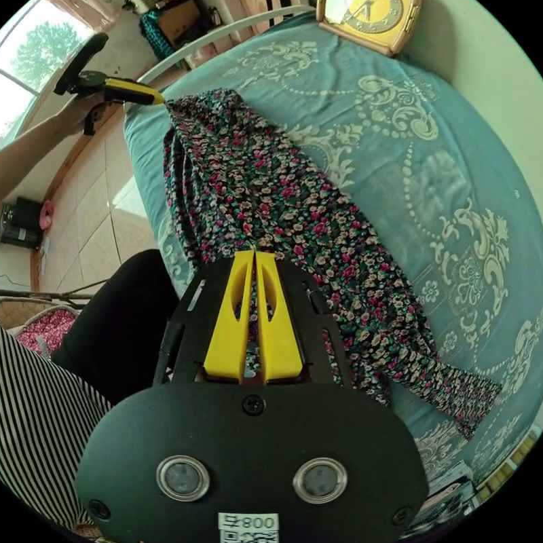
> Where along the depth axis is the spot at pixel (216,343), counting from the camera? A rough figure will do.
Around 7 centimetres.
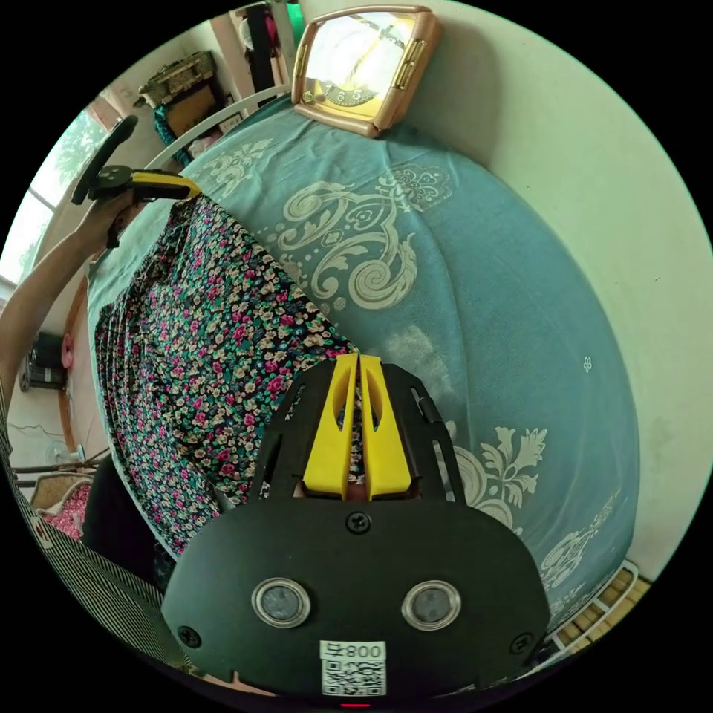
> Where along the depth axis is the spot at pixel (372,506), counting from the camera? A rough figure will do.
Around 5 centimetres.
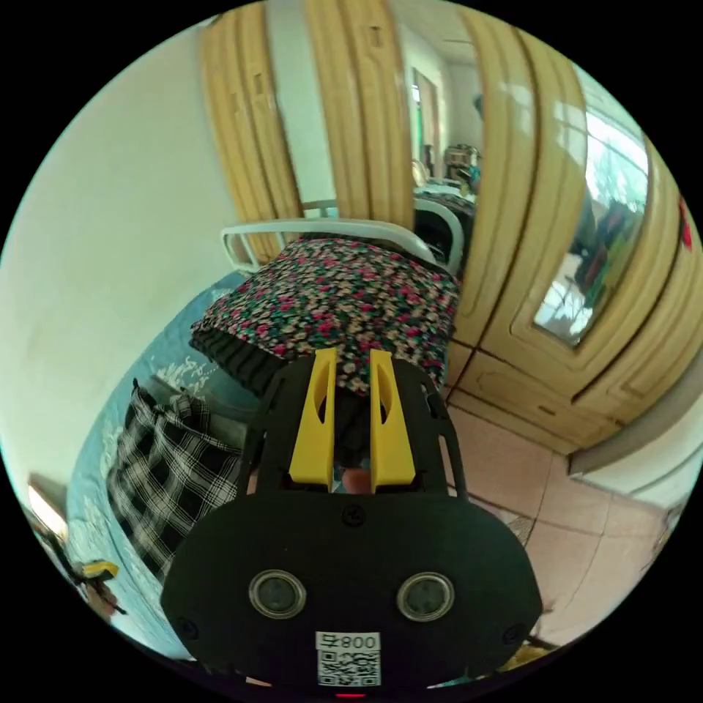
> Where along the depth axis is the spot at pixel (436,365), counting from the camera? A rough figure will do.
Around 37 centimetres.
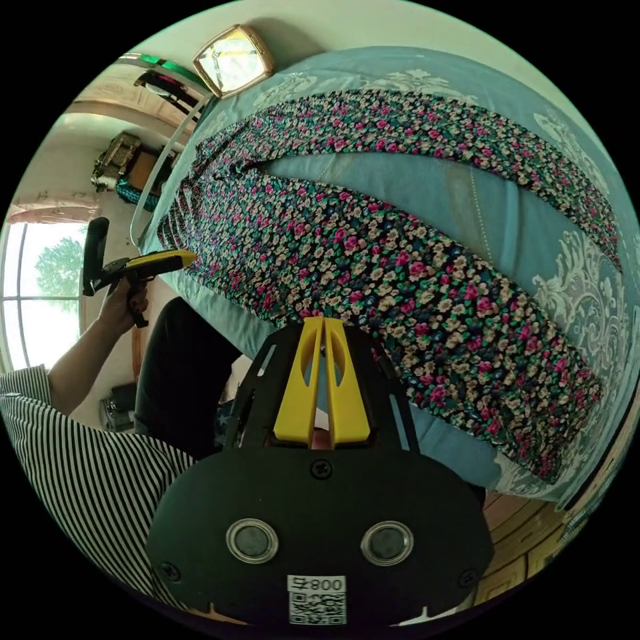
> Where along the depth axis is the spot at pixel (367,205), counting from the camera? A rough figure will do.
Around 17 centimetres.
